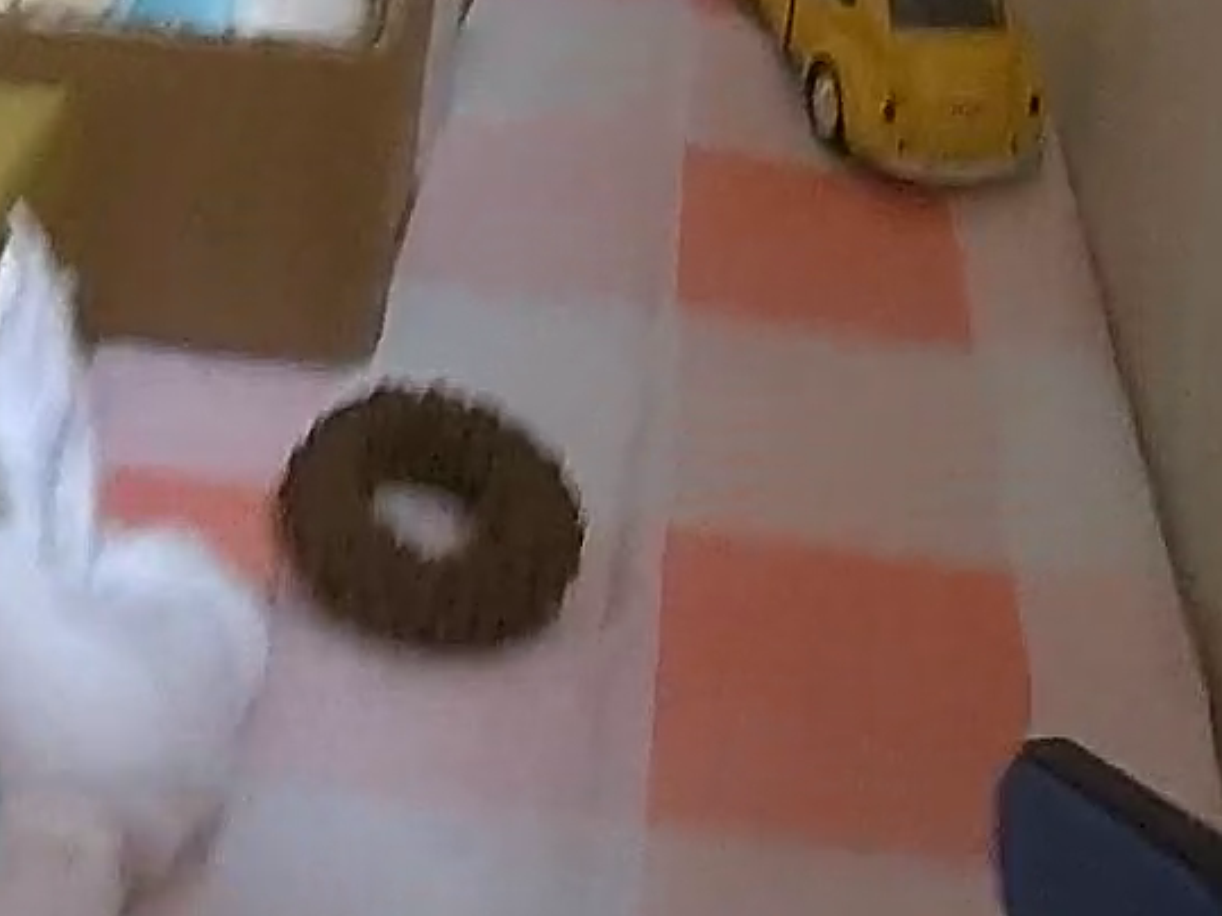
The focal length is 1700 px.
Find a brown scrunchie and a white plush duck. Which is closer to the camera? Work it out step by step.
Brown scrunchie: at (434, 511), depth ≈ 24.8 cm
White plush duck: at (100, 635), depth ≈ 19.5 cm
Compare the depths: 19.5 < 24.8
Closer: white plush duck
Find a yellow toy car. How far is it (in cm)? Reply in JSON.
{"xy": [883, 23], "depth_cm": 33.1}
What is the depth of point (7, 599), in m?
0.194
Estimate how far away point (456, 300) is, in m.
0.297
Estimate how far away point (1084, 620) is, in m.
0.248
